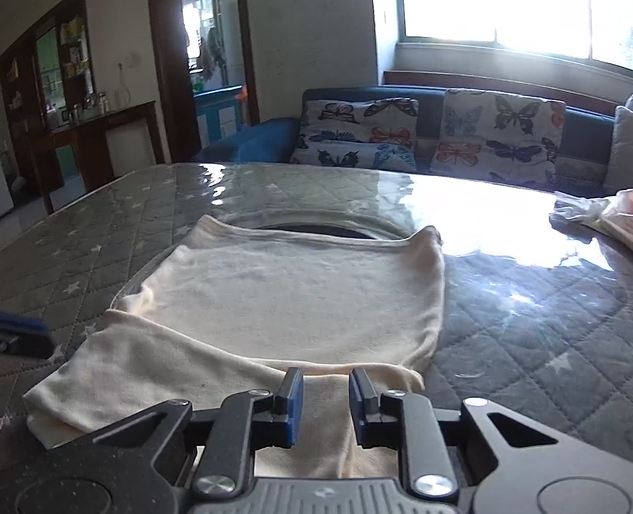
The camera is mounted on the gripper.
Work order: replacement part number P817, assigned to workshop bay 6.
[request] What's the distance to the cream garment at pixel (294, 301) from the camera position? Answer in a sentence.
[reply] It's roughly 32.2 cm from the lens.
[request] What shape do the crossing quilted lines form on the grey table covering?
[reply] Diamond shapes.
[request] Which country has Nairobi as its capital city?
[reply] Nairobi is the capital city of Kenya.
[request] Where along the depth axis is the spot at pixel (379, 94), counting from the camera? Answer in a sentence.
[reply] I'd say 190.3 cm.
[request] Compare the depth of the spot at pixel (630, 252) and the spot at pixel (575, 341). Which is farther? Answer in a sentence.
[reply] The spot at pixel (630, 252) is the farther one.
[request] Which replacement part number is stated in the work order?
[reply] The replacement part number stated is P817.
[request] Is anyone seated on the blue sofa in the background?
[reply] No, nobody is.
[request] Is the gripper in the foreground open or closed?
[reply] The gripper is open, with a gap between its two fingers.
[request] How far from the camera would you say the spot at pixel (591, 491) is? Tell me briefly.
[reply] Roughly 4.1 cm from the viewpoint.
